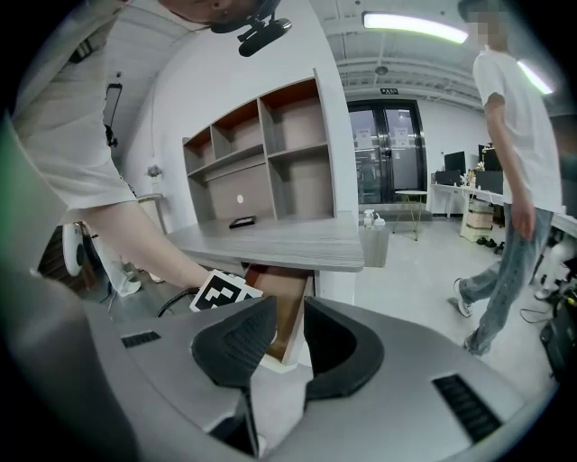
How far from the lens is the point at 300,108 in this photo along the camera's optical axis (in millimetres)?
515

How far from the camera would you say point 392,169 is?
2.623 meters

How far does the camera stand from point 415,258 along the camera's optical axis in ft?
4.170

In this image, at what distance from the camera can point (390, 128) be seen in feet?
7.523

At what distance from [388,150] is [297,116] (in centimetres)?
327.2

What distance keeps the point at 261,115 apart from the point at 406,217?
11.279 feet

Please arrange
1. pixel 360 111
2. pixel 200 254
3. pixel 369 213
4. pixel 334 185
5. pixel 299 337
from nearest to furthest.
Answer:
pixel 299 337 → pixel 200 254 → pixel 334 185 → pixel 369 213 → pixel 360 111

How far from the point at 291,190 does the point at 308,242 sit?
41.6 centimetres

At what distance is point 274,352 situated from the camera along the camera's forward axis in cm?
24.3

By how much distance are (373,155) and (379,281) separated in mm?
2944

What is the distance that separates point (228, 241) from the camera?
0.405m

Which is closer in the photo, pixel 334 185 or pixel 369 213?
pixel 334 185

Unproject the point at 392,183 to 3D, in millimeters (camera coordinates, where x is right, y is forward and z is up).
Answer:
(2485, 2736, 1083)

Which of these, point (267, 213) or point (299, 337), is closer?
point (299, 337)

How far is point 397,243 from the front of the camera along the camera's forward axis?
1.683 metres

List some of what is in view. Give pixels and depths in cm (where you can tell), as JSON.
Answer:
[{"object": "person", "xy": [514, 181]}, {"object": "drawer", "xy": [281, 311], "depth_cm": 31.2}]

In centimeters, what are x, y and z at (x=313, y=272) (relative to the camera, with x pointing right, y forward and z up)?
(5.6, 31.2, -10.3)

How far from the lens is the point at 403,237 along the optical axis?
1.792 m
